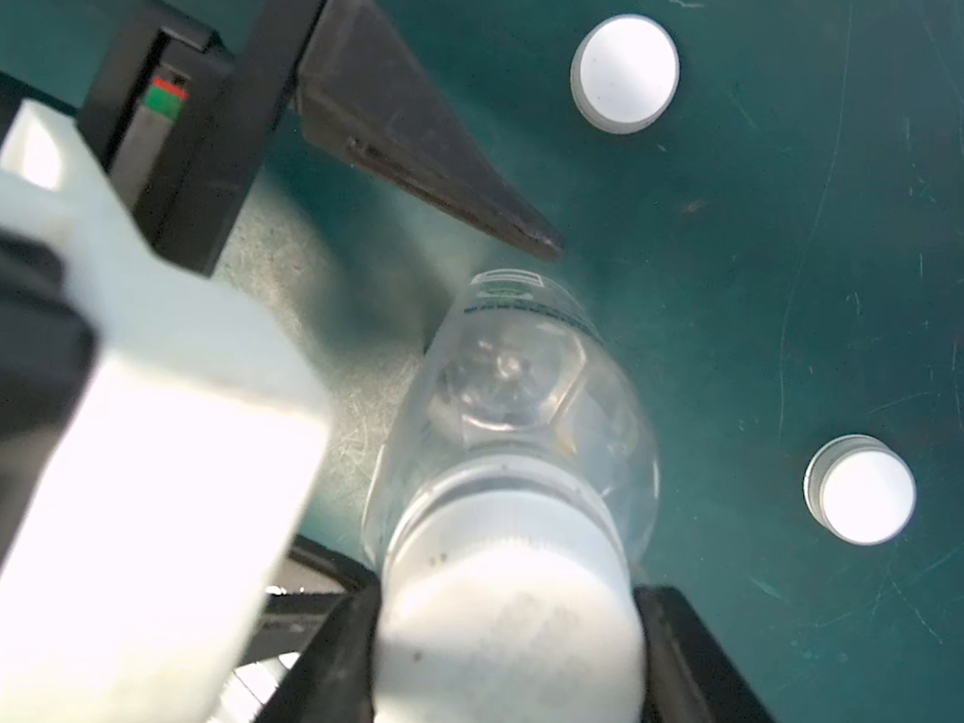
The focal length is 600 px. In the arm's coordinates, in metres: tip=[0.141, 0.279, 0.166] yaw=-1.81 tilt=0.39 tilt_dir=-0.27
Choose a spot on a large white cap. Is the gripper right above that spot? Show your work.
Large white cap: pixel (507, 639)
Going straight down, the gripper lands at: (497, 634)
Error right in the picture ≈ 0.001 m
Error up in the picture ≈ 0.008 m
Picture right, in the arm's axes = (cos(yaw), sin(yaw)) = (cos(-1.81), sin(-1.81)) = (-0.237, -0.972)
Picture up, in the arm's axes = (-sin(yaw), cos(yaw)) = (0.972, -0.237)
Move = error right × picture right + error up × picture up = 0.001 × (-0.237, -0.972) + 0.008 × (0.972, -0.237) = (0.008, -0.003) m
New position = tip + move = (0.141, 0.279) + (0.008, -0.003) = (0.149, 0.276) m
Length of the move = √(0.008² + (-0.003)²) = 0.009 m
Lined up (within 0.02 m)? 0.009 < 0.02, so yes
